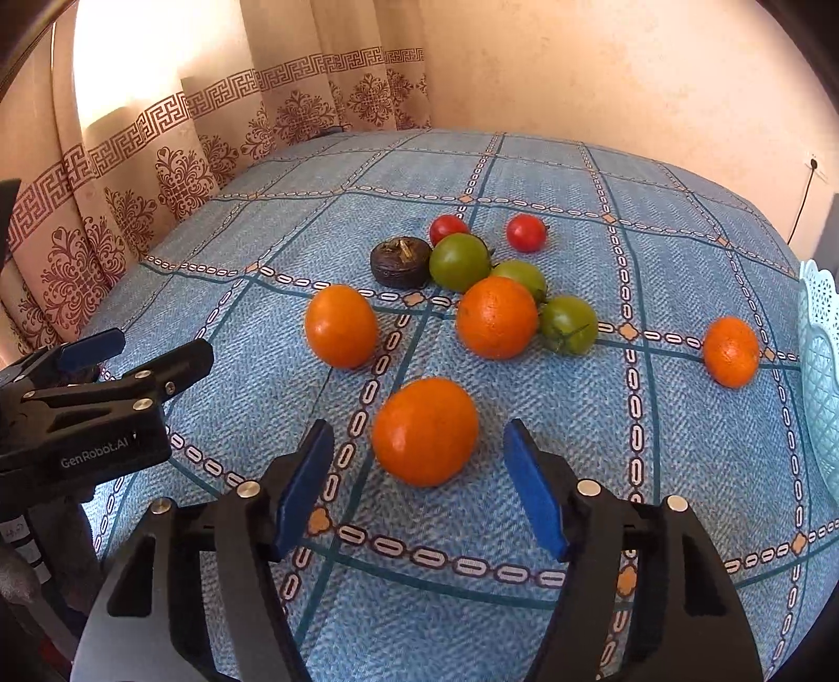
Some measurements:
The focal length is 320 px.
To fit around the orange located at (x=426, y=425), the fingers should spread 0.036 m.
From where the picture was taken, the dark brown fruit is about 0.180 m away.
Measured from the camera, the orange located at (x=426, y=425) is 0.106 m away.
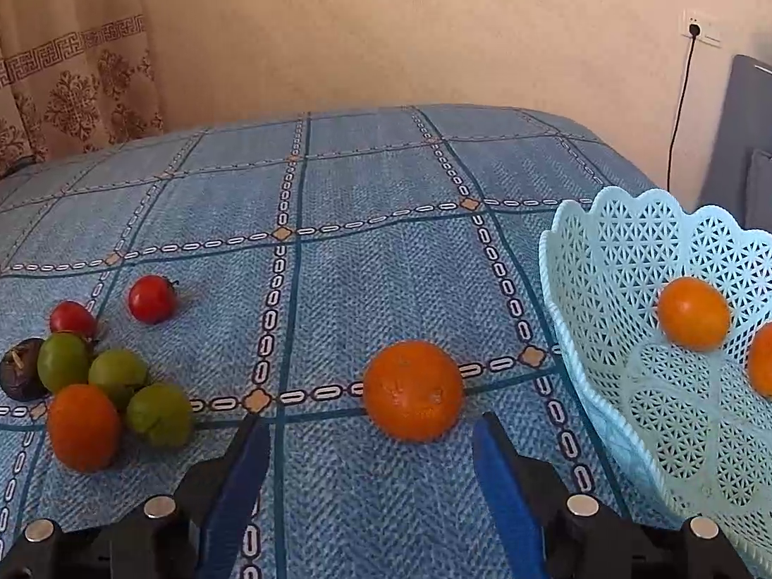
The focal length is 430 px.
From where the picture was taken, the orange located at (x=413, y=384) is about 0.152 m away.
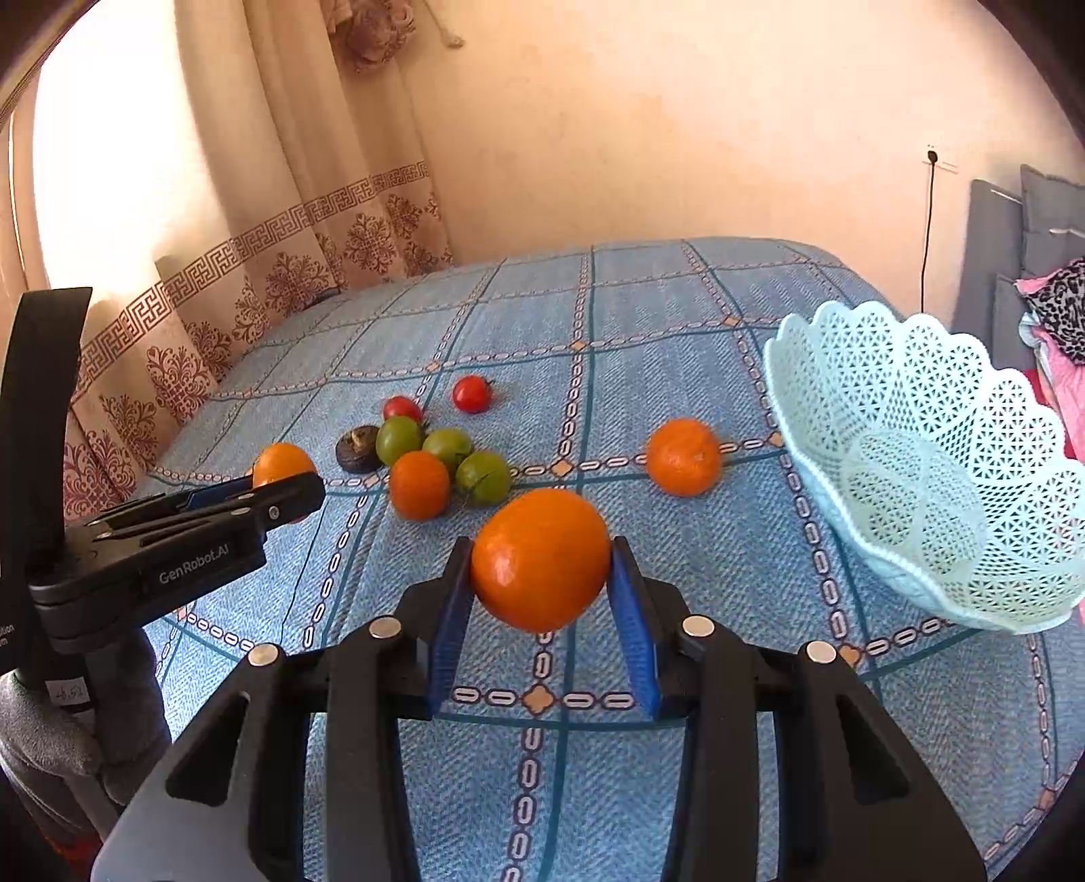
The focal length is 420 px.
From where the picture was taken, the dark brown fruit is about 0.258 m away.
